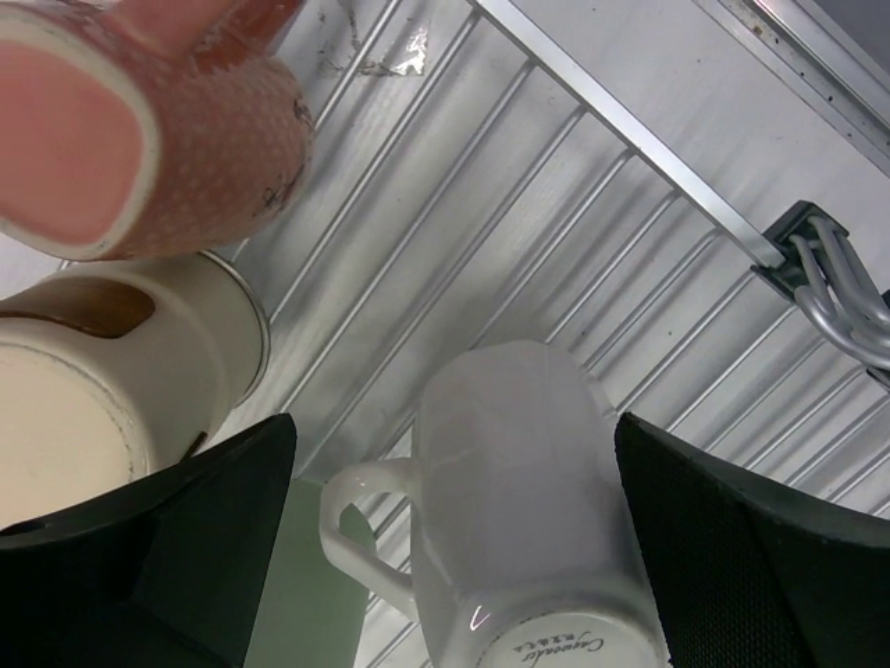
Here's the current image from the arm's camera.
If someone slid the salmon-pink cup at (139, 125) over to the white cup at (522, 487), would it travel up or down in the frame?

down

Is rightward gripper motion going to take it away from the salmon-pink cup at (139, 125)? (Y/N)

Y

gripper needs to line up with the white cup at (522, 487). which way should it move sideways, left or right?

right

